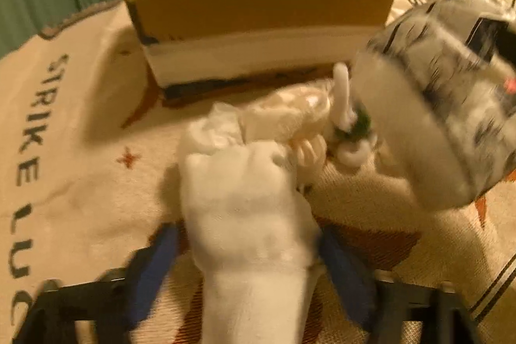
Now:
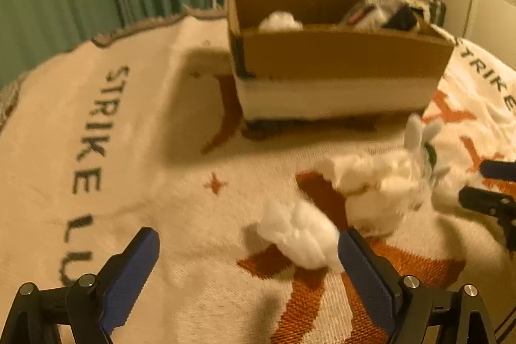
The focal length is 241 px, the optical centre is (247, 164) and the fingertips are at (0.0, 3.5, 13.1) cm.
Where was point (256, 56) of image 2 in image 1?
[152, 18]
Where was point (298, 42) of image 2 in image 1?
out of view
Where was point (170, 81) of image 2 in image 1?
[99, 62]
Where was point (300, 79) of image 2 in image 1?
[206, 35]
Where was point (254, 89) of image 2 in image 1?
[160, 53]
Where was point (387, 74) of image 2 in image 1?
[310, 22]
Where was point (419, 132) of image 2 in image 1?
[346, 81]
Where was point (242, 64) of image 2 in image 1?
[141, 29]
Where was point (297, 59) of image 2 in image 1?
[197, 14]
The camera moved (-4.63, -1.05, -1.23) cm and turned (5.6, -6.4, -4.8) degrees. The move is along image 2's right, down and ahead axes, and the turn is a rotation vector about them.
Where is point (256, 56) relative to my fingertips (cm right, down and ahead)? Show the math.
Match in image 1: (152, 18)
Lens distortion: too large to triangulate
Depth by eye ≈ 15.7 cm
Right of the camera ≈ 0.6 cm
Down from the camera ≈ -7.6 cm
Offset = (right, down, depth) - fingertips = (0.6, -7.6, 15.7) - (0.0, 3.5, 13.1) = (0.6, -11.1, 2.6) cm
Would the fingertips close on that exact spot? no
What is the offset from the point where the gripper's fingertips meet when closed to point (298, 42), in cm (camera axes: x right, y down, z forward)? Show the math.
Match in image 1: out of view, so can't triangulate
Depth by eye ≈ 15.0 cm
Right of the camera ≈ 3.6 cm
Down from the camera ≈ -8.5 cm
Offset = (right, down, depth) - fingertips = (3.6, -8.5, 15.0) - (0.0, 3.5, 13.1) = (3.6, -12.0, 1.9) cm
Would the fingertips close on that exact spot? no
